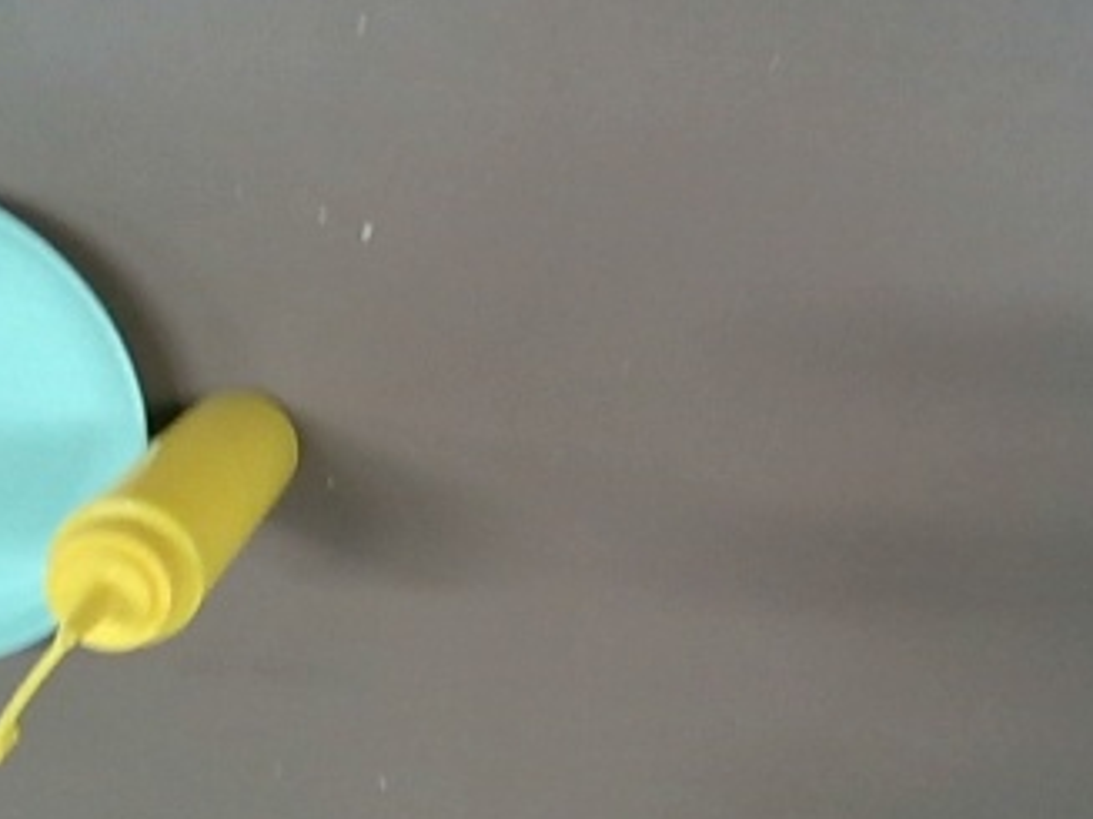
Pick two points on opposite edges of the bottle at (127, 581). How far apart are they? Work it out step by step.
Actual span ≈ 4.8 cm
Edge pixels: (66, 521), (180, 634)
Span in the image = √((180 - 66)² + (634 - 521)²) = 161 px
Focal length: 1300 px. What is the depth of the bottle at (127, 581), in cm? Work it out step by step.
Depth = focal length · actual span / span in the image = 1300 · 4.8 / 161 = 38.8 cm
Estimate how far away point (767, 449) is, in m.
0.52
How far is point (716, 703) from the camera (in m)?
0.56
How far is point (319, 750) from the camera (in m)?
0.56
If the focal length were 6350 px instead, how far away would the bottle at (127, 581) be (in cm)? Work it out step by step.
Depth = focal length · actual span / span in the image = 6350 · 4.8 / 161 = 189.3 cm
